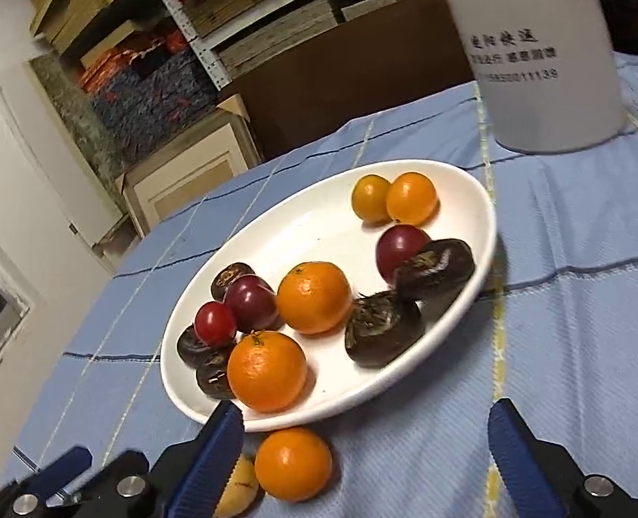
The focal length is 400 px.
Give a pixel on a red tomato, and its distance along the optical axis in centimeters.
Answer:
[215, 323], 25.2 centimeters

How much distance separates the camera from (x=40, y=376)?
111.1cm

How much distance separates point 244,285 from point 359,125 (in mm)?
395

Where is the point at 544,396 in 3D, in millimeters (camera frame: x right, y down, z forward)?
(101, 61, 154)

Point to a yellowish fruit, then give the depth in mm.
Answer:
(238, 494), 177 mm

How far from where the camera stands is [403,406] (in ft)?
0.628

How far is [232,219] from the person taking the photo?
543 mm

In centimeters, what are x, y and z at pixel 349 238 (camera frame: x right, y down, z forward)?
(2.5, -1.7, 33.5)

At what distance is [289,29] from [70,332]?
1.245 metres

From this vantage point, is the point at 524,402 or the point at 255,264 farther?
the point at 255,264

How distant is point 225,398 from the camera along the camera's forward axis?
0.776 ft

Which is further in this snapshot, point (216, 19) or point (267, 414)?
point (216, 19)

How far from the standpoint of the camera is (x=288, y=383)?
206 mm

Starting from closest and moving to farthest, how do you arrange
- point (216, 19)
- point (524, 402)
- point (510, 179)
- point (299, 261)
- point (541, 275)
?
point (524, 402), point (541, 275), point (510, 179), point (299, 261), point (216, 19)

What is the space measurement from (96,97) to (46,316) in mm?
892

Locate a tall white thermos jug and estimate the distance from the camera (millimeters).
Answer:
(529, 6), 232 millimeters

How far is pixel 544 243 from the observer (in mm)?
227

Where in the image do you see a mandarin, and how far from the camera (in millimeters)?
(293,464), 165 millimeters

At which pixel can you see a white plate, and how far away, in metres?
(300, 235), 0.374 metres

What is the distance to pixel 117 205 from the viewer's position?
1.521 m

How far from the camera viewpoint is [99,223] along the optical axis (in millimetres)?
1441

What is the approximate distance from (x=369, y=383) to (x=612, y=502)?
120 mm
